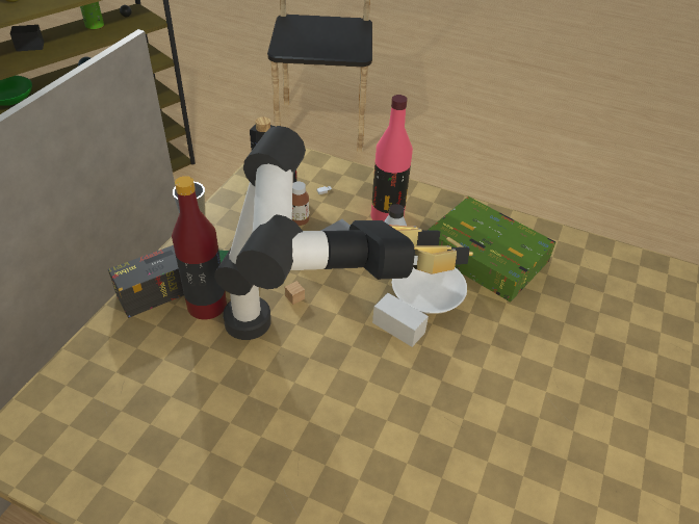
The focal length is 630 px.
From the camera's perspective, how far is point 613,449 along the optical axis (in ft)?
3.428

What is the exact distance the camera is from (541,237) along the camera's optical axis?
4.345ft

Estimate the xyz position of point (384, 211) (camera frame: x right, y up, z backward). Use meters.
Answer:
(0.077, 0.111, -1.388)

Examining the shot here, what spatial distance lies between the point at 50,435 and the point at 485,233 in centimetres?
89.3

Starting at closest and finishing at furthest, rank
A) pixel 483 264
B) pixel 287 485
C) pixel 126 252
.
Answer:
1. pixel 287 485
2. pixel 483 264
3. pixel 126 252

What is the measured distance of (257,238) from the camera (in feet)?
2.603

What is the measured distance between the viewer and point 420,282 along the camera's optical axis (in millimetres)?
1294

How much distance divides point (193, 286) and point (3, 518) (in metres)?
1.064

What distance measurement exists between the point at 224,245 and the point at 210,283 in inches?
8.65

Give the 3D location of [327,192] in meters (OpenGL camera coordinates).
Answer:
(-0.053, 0.164, -1.495)

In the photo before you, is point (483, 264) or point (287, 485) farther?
point (483, 264)

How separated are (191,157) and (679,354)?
85.92 inches

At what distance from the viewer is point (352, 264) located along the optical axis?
846 mm

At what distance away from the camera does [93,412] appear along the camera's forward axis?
105.9 centimetres

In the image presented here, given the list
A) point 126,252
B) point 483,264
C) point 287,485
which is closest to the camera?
point 287,485

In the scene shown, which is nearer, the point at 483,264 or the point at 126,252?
the point at 483,264

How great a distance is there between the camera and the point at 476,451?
1.033 meters

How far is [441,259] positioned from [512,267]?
470mm

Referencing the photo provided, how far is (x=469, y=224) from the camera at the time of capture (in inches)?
53.01

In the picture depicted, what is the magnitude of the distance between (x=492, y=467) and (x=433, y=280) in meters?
0.411

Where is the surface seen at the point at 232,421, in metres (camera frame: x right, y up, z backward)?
(-0.195, -0.266, -1.056)

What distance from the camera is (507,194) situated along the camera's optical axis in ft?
9.071
